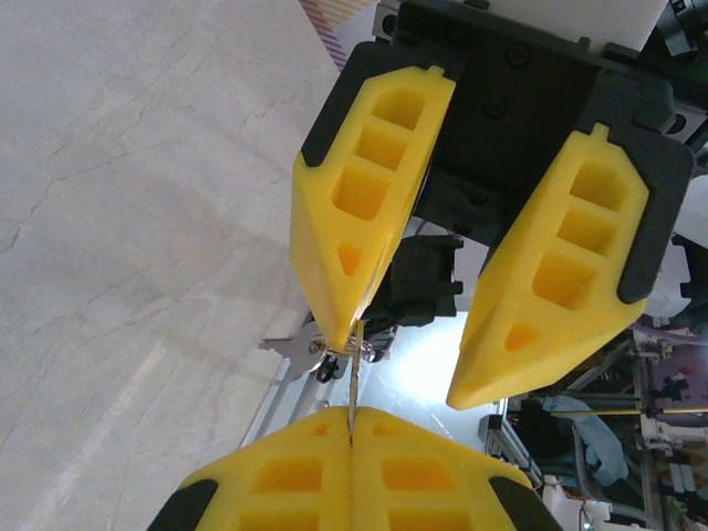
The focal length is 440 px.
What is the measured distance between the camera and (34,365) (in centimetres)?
27.0

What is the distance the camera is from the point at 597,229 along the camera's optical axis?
3.57 inches

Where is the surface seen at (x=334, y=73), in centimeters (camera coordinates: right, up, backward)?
(-1.8, 26.1, -58.4)

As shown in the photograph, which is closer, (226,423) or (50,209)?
(50,209)

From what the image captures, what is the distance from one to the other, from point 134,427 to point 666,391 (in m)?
2.644

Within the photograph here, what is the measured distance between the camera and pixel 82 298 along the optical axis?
0.297 m

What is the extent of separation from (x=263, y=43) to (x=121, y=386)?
1.260 feet

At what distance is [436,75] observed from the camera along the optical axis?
0.342ft

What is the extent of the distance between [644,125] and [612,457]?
1896 millimetres

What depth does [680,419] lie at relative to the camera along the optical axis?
6.655 ft

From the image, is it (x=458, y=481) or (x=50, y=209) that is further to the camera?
(x=50, y=209)

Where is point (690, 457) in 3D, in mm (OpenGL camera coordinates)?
(1621, -900, -2033)

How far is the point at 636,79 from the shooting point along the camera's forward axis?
0.347 ft

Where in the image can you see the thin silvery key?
(353, 386)

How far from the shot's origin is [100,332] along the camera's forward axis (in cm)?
30.3

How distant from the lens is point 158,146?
360mm

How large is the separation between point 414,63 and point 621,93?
0.049 m
